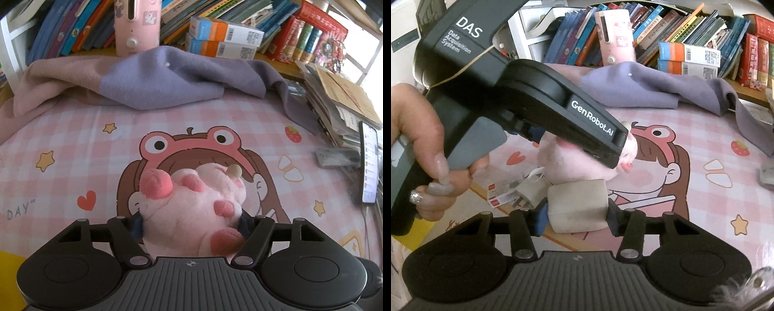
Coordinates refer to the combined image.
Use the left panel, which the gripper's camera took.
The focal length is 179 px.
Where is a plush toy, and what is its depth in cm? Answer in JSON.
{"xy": [191, 205], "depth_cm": 11.0}
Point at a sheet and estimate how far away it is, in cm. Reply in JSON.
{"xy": [72, 144], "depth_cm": 20.9}
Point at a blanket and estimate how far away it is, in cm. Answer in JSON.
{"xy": [162, 78], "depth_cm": 22.8}
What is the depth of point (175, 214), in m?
0.108
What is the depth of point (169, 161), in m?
0.218
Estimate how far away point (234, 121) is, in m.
0.272
